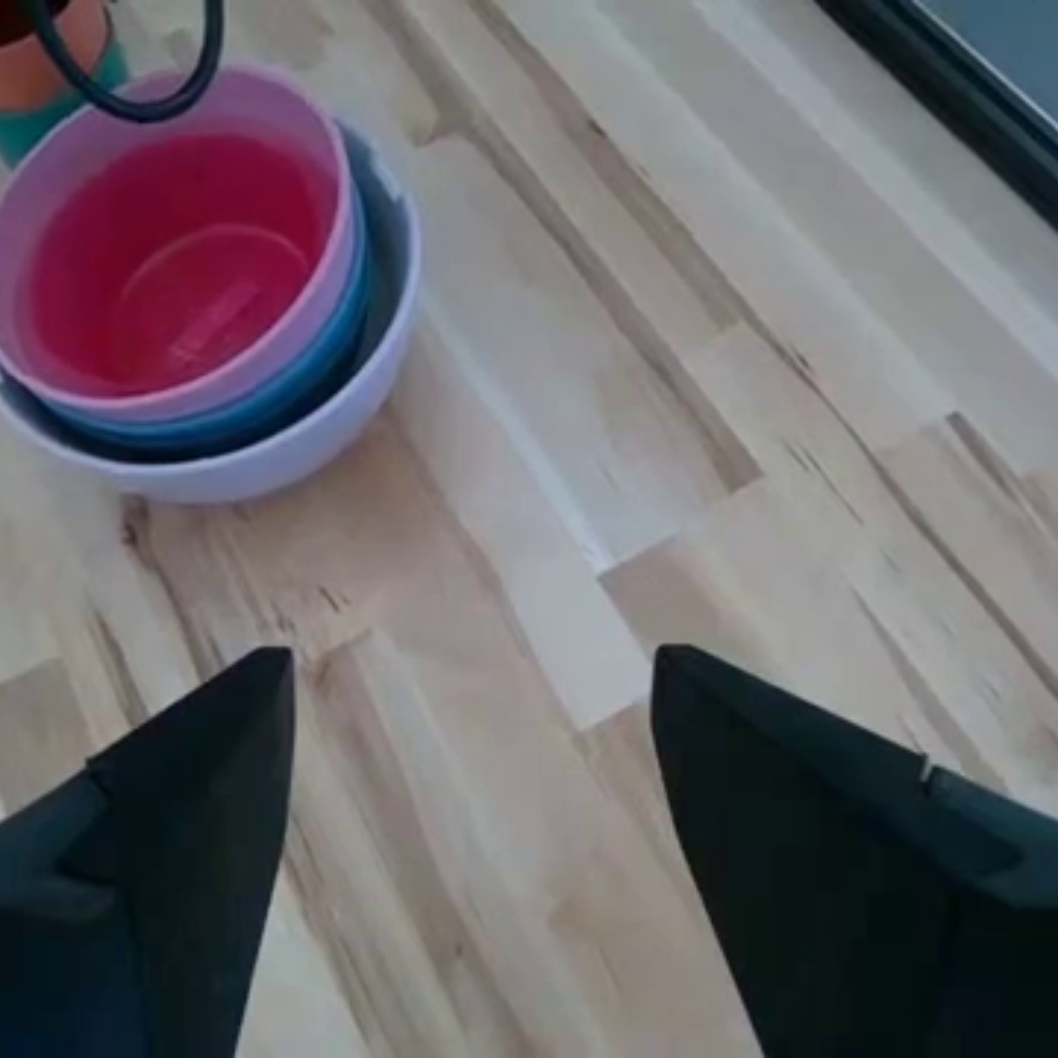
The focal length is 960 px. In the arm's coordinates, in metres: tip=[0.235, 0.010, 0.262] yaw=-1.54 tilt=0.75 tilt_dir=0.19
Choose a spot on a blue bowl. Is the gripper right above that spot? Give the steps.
Blue bowl: at (204, 430)
Where the gripper would land: (531, 844)
Error right in the picture ≈ -0.107 m
Error up in the picture ≈ 0.136 m
Picture right, in the arm's axes = (cos(yaw), sin(yaw)) = (cos(-1.54), sin(-1.54)) = (0.031, -1.000)
Picture up, in the arm's axes = (-sin(yaw), cos(yaw)) = (1.000, 0.031)
Move = error right · picture right + error up · picture up = -0.107 · (0.031, -1.000) + 0.136 · (1.000, 0.031) = (0.133, 0.111) m
Goal = tip + move = (0.235, 0.010) + (0.133, 0.111) = (0.368, 0.121) m
Distance to move = √(0.133² + 0.111²) = 0.173 m
Lined up (within 0.02 m)? 0.173 ≥ 0.02, so no
